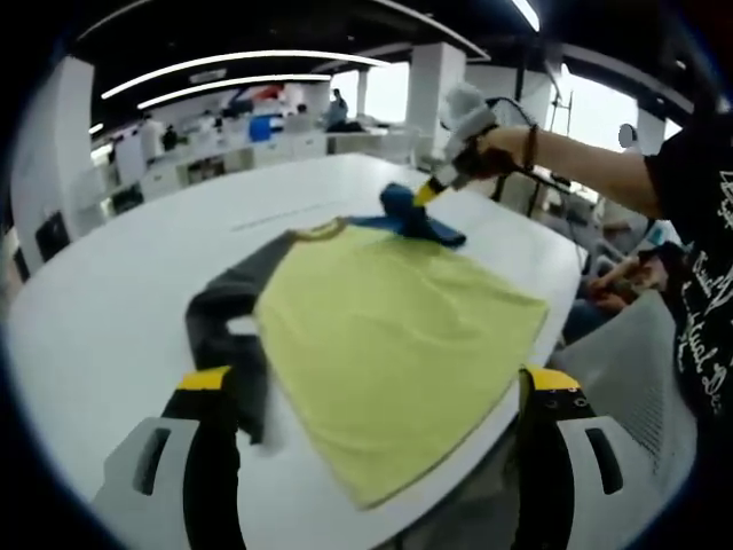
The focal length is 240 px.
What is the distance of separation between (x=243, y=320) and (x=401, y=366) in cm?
19.9

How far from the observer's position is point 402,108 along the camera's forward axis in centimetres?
438.7

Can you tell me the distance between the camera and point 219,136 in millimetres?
1695

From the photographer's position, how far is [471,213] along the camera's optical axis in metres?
0.603

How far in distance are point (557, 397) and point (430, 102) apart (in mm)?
4741

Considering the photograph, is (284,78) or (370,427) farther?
(284,78)

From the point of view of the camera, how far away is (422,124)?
12.780ft

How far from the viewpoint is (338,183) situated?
2.400 ft

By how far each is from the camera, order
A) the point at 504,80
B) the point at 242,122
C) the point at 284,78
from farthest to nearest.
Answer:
the point at 284,78, the point at 504,80, the point at 242,122

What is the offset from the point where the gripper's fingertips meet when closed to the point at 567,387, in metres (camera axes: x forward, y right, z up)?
(-0.053, 0.085, 0.000)

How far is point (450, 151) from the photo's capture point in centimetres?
29.0

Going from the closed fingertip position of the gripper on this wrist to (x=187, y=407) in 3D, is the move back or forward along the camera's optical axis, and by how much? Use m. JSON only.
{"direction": "back", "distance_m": 0.062}

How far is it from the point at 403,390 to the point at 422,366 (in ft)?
0.116

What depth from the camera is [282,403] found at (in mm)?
193

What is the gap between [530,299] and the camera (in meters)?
0.322

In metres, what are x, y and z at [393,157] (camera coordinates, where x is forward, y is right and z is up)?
(2.560, 0.204, 1.281)

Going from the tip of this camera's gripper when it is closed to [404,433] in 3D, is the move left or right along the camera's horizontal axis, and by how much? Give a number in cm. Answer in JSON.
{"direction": "right", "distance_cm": 2.8}

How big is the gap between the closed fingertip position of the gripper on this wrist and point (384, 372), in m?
0.118

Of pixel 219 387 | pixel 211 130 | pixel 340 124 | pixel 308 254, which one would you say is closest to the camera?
pixel 219 387

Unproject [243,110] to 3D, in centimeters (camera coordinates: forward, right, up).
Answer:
(421.7, -312.8, 378.3)

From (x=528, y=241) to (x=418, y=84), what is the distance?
15.177 feet

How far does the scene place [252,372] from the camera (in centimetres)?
19.9

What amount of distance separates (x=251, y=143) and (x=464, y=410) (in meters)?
2.501

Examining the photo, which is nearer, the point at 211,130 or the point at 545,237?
the point at 545,237

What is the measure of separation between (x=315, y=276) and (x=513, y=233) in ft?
1.565

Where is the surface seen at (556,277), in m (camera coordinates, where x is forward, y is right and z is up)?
(0.386, 0.357, -0.015)
